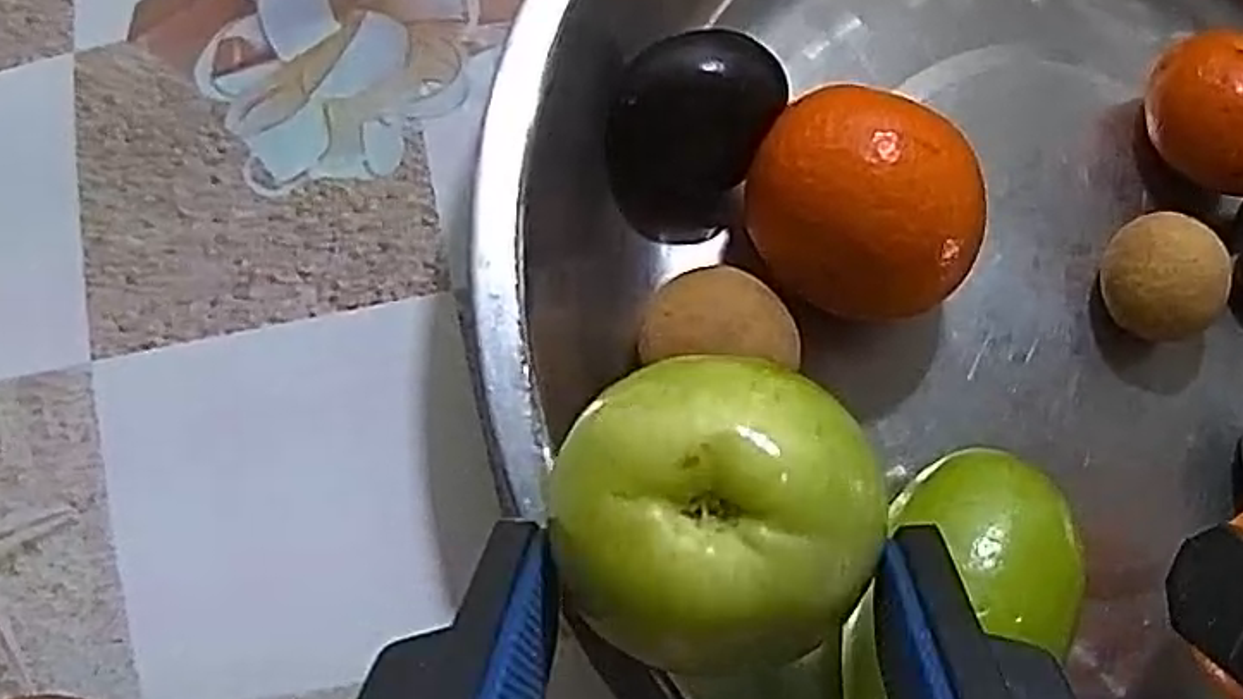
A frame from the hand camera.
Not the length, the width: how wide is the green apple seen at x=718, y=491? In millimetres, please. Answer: 33 mm
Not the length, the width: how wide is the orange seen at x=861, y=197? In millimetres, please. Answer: 39 mm
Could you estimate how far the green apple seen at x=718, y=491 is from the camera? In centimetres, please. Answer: 9.8 cm
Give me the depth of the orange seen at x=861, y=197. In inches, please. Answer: 6.3 in
